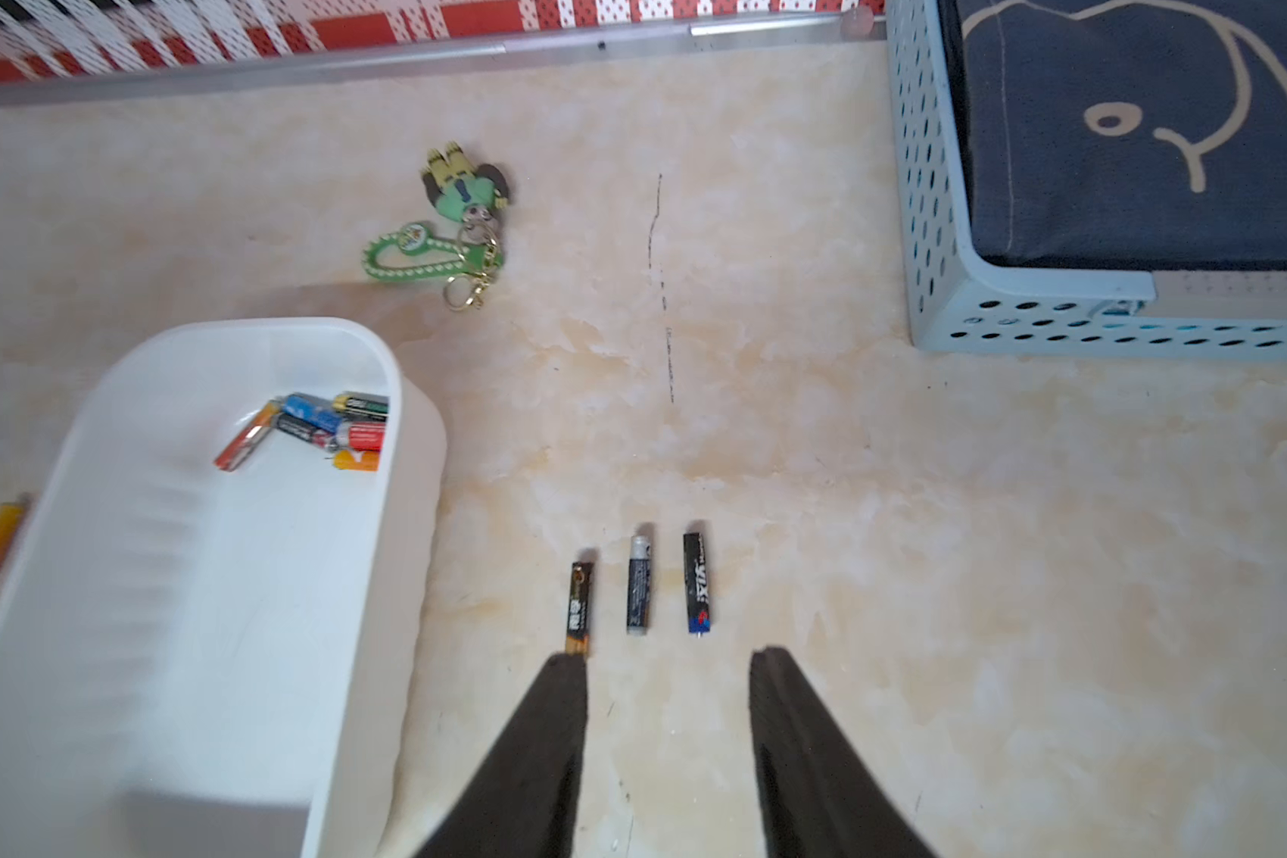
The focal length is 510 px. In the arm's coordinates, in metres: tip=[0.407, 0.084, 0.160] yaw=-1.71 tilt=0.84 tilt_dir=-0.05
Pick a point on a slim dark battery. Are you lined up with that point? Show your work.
Slim dark battery: pixel (694, 565)
Spot straight below the gripper: (697, 646)
Offset right in the image ≈ -0.001 m
Offset up in the image ≈ 0.033 m
Image right, in the arm's axes = (cos(yaw), sin(yaw)) = (cos(-1.71), sin(-1.71)) = (-0.139, -0.990)
Image up, in the arm's axes = (-sin(yaw), cos(yaw)) = (0.990, -0.139)
Move = offset right × image right + offset up × image up = -0.001 × (-0.139, -0.990) + 0.033 × (0.990, -0.139) = (0.033, -0.004) m
New position = tip + move = (0.407, 0.084) + (0.033, -0.004) = (0.440, 0.080) m
Distance to move = √(0.033² + (-0.004)²) = 0.033 m
Lined up (within 0.02 m)? 0.033 ≥ 0.02, so no
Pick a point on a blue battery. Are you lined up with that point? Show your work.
Blue battery: pixel (306, 407)
Spot straight below the gripper: (697, 646)
Offset right in the image ≈ -0.221 m
Offset up in the image ≈ 0.112 m
Image right, in the arm's axes = (cos(yaw), sin(yaw)) = (cos(-1.71), sin(-1.71)) = (-0.139, -0.990)
Image up, in the arm's axes = (-sin(yaw), cos(yaw)) = (0.990, -0.139)
Move = offset right × image right + offset up × image up = -0.221 × (-0.139, -0.990) + 0.112 × (0.990, -0.139) = (0.142, 0.203) m
New position = tip + move = (0.407, 0.084) + (0.142, 0.203) = (0.549, 0.287) m
Distance to move = √(0.142² + 0.203²) = 0.248 m
Lined up (within 0.02 m)? 0.248 ≥ 0.02, so no
